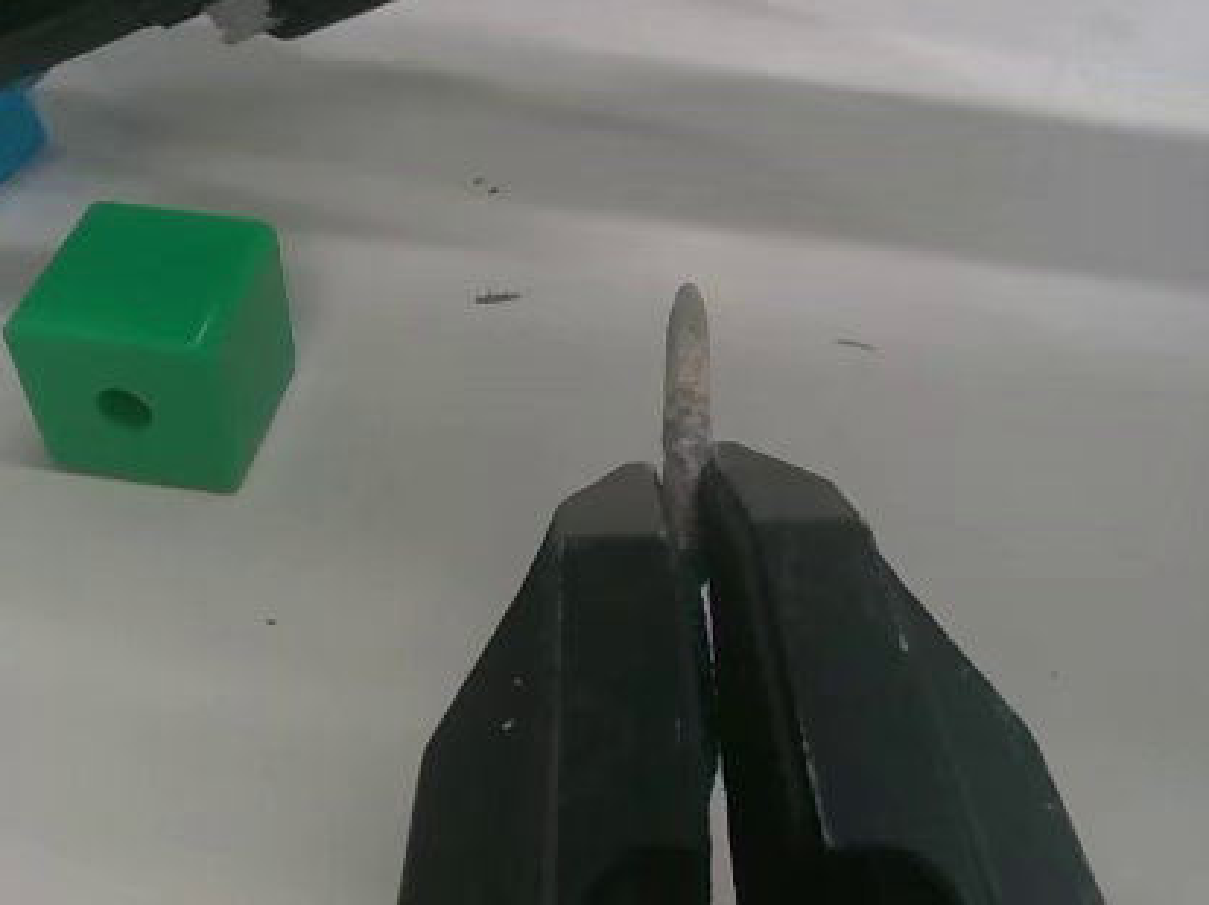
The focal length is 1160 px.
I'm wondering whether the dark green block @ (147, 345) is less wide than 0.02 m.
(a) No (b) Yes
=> a
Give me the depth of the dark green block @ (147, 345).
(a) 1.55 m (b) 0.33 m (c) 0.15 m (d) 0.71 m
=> c
